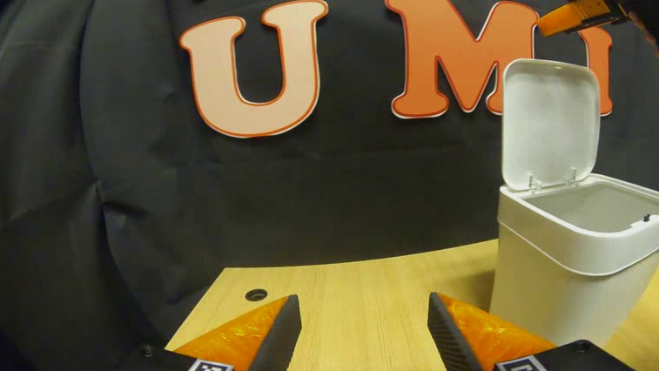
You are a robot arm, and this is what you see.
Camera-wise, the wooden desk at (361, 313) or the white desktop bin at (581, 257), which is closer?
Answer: the white desktop bin
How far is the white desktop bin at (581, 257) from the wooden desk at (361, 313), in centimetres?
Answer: 38.2 centimetres
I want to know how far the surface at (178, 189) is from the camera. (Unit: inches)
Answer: 19.0 inches
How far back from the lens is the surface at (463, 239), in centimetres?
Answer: 49.4 centimetres
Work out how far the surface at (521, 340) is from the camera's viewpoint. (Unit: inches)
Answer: 2.9 inches
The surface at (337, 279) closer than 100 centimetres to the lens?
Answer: yes
